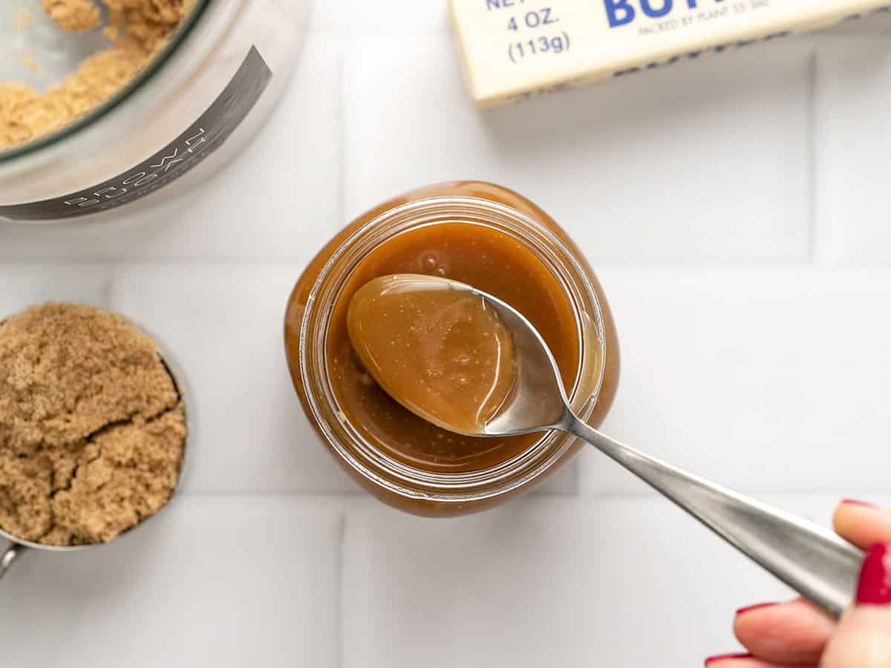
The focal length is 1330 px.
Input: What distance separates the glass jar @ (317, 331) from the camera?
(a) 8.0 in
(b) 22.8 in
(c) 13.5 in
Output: (c) 13.5 in
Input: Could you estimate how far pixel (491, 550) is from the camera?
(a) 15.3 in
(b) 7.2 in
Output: (a) 15.3 in
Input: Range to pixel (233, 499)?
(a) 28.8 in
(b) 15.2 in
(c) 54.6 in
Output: (b) 15.2 in
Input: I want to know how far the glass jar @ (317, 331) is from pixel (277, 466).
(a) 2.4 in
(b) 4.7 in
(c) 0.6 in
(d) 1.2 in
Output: (a) 2.4 in
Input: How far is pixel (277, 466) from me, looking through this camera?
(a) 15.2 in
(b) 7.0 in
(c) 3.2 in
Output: (a) 15.2 in
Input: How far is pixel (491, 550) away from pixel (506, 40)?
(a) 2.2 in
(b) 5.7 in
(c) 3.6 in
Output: (b) 5.7 in
